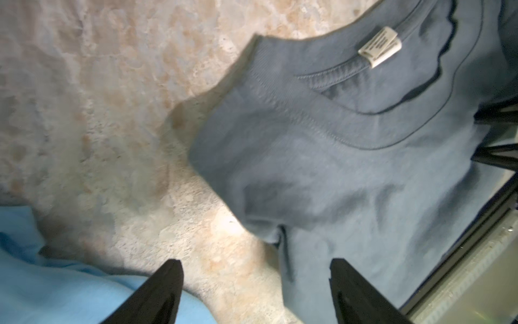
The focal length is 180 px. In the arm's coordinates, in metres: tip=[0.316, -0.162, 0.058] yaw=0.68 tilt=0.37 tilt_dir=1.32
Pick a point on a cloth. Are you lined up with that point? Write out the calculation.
Cloth: pixel (54, 292)
Where the gripper would land: (239, 220)
Error right in the picture ≈ -0.103 m
Error up in the picture ≈ -0.012 m
Picture right, in the arm's axes = (cos(yaw), sin(yaw)) = (cos(0.68), sin(0.68)) = (0.778, 0.629)
Picture up, in the arm's axes = (-sin(yaw), cos(yaw)) = (-0.629, 0.778)
Move = error right * picture right + error up * picture up = -0.103 * (0.778, 0.629) + (-0.012) * (-0.629, 0.778) = (-0.073, -0.074) m
Target = tip + move = (0.316, -0.162) + (-0.073, -0.074) = (0.243, -0.236) m
Length of the move = sqrt((-0.073)^2 + (-0.074)^2) = 0.104 m
Lined up (within 0.02 m)? 0.104 >= 0.02, so no
